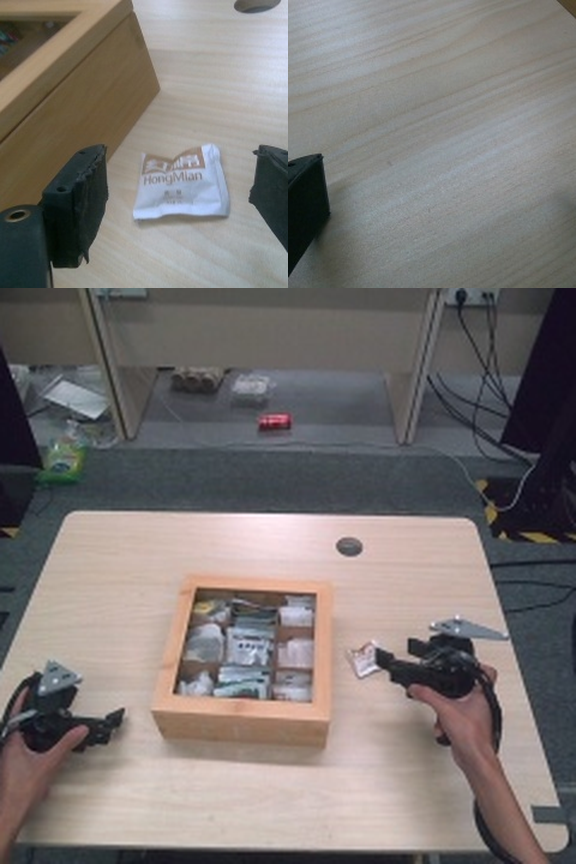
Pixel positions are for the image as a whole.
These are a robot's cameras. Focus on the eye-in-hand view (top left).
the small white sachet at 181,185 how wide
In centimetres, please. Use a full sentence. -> To grasp the small white sachet at 181,185, the gripper must open about 5.3cm.
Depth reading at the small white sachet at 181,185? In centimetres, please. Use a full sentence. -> The distance from the camera to the small white sachet at 181,185 is 15.8cm.
